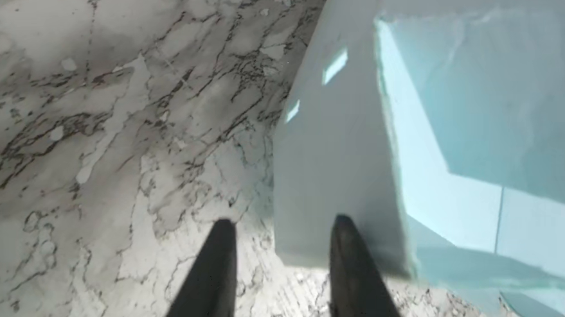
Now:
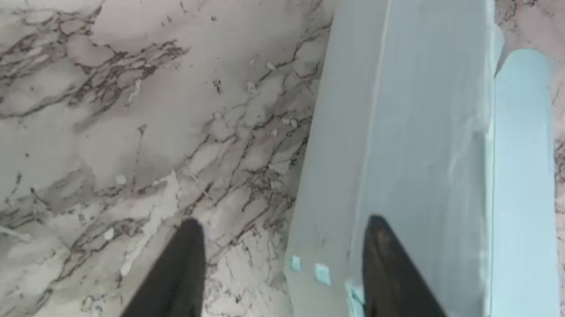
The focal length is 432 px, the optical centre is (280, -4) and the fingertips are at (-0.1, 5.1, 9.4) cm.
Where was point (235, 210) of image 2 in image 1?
[222, 101]
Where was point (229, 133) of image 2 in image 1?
[209, 10]
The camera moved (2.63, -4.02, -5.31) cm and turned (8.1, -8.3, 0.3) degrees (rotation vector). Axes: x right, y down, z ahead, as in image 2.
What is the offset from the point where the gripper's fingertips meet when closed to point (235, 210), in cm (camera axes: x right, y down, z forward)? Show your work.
In image 1: (222, 101)
Lens distortion: small
Without the rotation = (222, 101) rotated by (-8.1, 8.3, -0.3) degrees = (285, 167)
Disparity in x = 285 − 235 = 50 px
Pixels from centre = 285 − 280 = 5 px
Depth = (focal length × move right − pixels from centre × move ahead) ÷ disparity = (432 × 2.63 − 5 × (-5.31)) ÷ 50 = (1136.16 − (-26.55)) ÷ 50 = 1162.71 ÷ 50 = 23.3 cm
Right of the camera ≈ -2.5 cm
Down from the camera ≈ 10.9 cm
From the fingertips = (right, down, depth) − fingertips = (-2.5, 10.9, 23.3) − (-0.1, 5.1, 9.4) = (-2.4, 5.8, 13.9) cm
Between the fingers? no
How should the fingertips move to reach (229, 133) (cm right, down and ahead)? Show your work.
In image 1: (209, 10)
Lens distortion: small, but non-square pixels can throw off triangulation
Estimated depth ≈ 25.1 cm
Right of the camera ≈ -3.0 cm
Down from the camera ≈ 7.4 cm
From the fingertips = (right, down, depth) − fingertips = (-3.0, 7.4, 25.1) − (-0.1, 5.1, 9.4) = (-2.9, 2.3, 15.7) cm
Between the fingers? no
